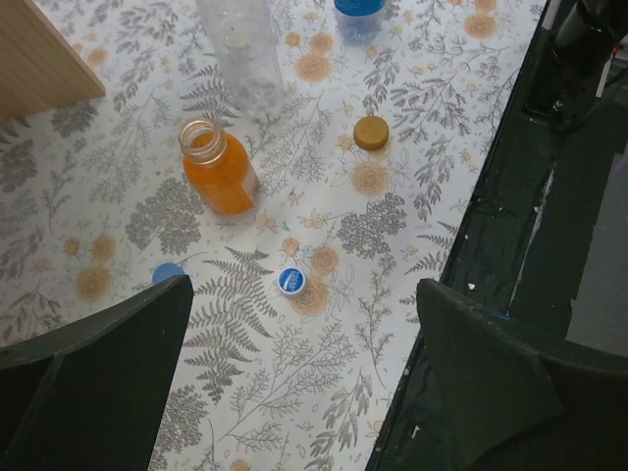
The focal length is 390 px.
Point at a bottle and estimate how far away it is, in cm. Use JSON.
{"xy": [219, 169], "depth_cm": 35.2}
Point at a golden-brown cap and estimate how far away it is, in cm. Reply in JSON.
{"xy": [369, 131], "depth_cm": 43.7}
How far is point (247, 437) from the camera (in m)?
0.358
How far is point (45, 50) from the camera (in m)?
0.423
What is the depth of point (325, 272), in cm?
40.1
